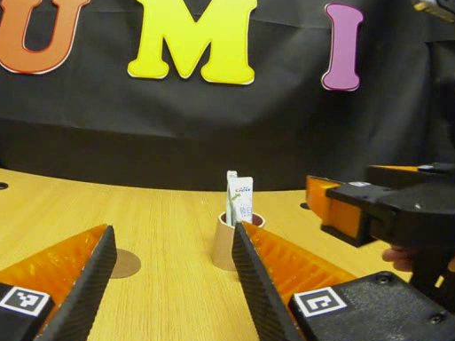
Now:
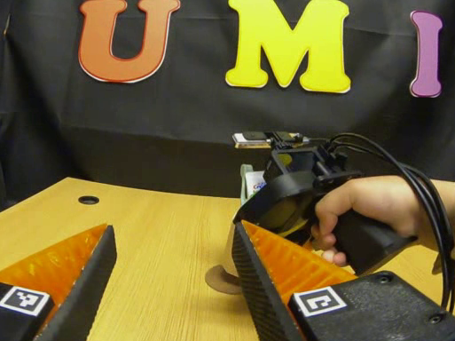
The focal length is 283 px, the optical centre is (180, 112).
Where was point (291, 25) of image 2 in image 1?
[195, 17]
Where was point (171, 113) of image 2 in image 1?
[74, 102]
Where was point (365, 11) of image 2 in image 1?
[277, 3]
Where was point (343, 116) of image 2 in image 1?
[246, 108]
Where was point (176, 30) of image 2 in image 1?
[84, 23]
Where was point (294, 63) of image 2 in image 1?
[195, 55]
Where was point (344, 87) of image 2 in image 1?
[247, 79]
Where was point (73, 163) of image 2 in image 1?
out of view
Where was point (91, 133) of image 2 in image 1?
[3, 123]
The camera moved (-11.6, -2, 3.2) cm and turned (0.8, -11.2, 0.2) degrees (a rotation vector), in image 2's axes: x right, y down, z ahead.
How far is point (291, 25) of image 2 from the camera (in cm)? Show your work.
In image 1: (195, 17)
Lens distortion: too large to triangulate
Depth by eye ~ 70.4 cm
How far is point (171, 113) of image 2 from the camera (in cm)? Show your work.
In image 1: (74, 102)
Lens distortion: too large to triangulate
Depth by eye ~ 73.4 cm
